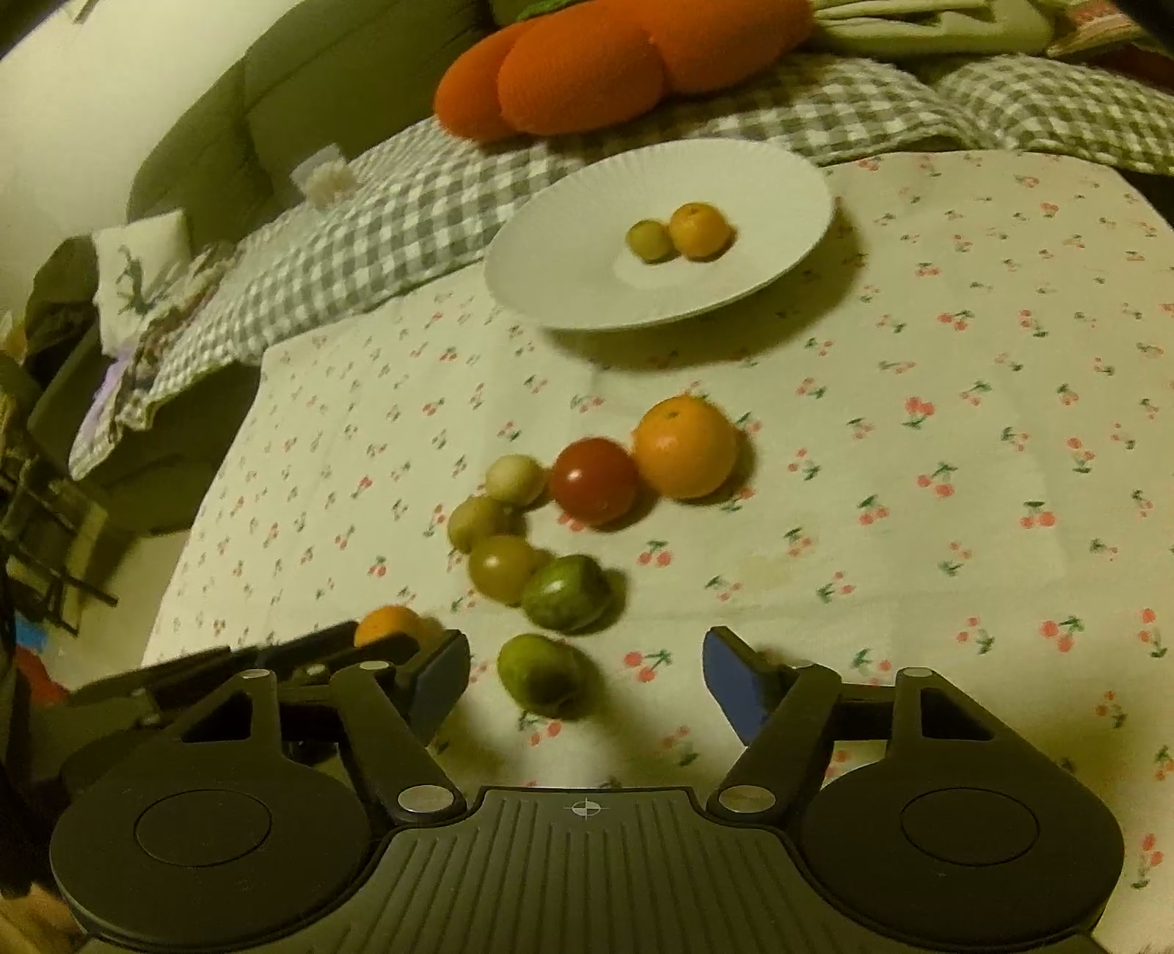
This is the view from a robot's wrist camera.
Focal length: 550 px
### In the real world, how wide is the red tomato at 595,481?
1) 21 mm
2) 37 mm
2

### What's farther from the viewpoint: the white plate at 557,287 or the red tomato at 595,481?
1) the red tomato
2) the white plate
2

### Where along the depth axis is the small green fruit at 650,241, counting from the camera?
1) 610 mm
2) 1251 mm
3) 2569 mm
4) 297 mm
4

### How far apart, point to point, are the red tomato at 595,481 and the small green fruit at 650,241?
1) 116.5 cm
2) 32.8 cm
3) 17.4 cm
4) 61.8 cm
3

